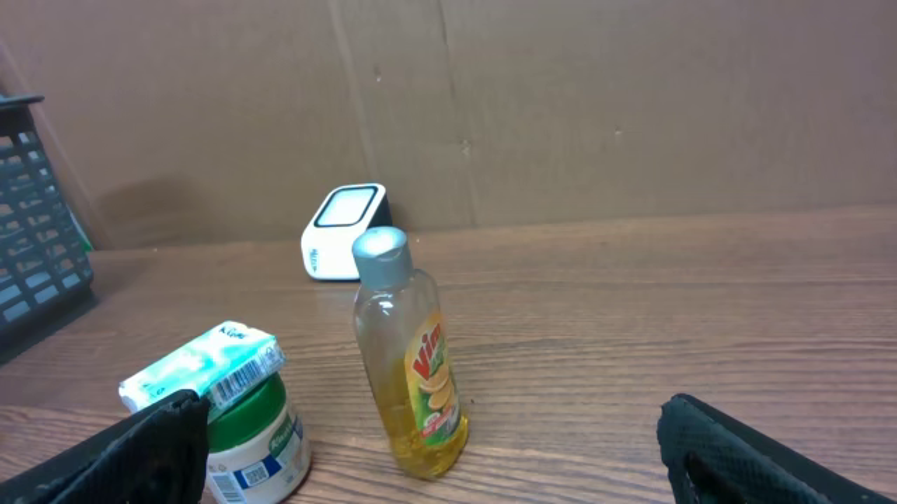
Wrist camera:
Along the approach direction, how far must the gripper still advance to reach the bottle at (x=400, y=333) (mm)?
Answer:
about 140 millimetres
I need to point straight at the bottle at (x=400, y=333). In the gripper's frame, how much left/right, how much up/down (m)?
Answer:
0.026 metres to the left / 0.077 metres down
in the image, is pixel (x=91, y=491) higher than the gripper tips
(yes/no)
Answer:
no
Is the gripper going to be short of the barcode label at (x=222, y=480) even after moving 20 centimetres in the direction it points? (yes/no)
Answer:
no
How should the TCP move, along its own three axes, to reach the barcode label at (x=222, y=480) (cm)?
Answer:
13.7 centimetres to the left / 17.2 centimetres down / 11.9 centimetres forward
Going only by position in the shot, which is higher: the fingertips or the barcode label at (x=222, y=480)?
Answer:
the fingertips
